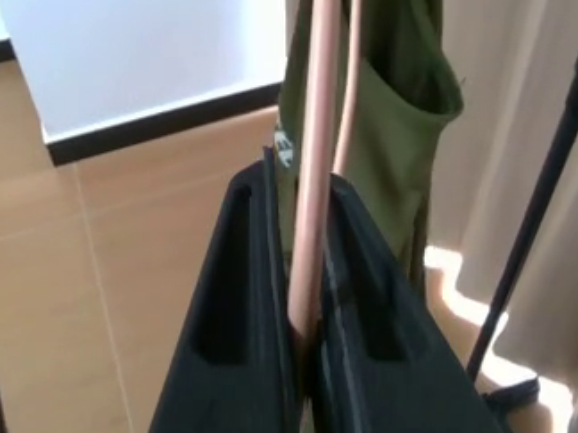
1. Is the spot at (154, 120) further away from the camera than the spot at (93, 414)?
yes
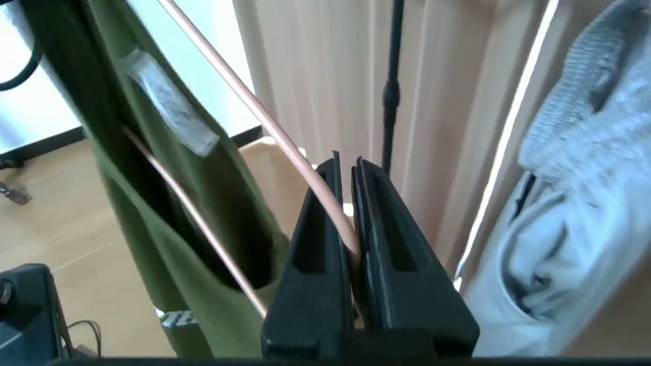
2. Is the spot at (158, 349) further away from the camera than the spot at (80, 179)?
no
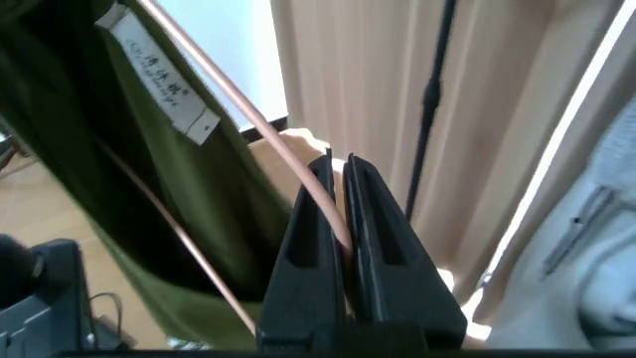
3. Is the spot at (606, 114) further away from the camera than the spot at (266, 106)?
no
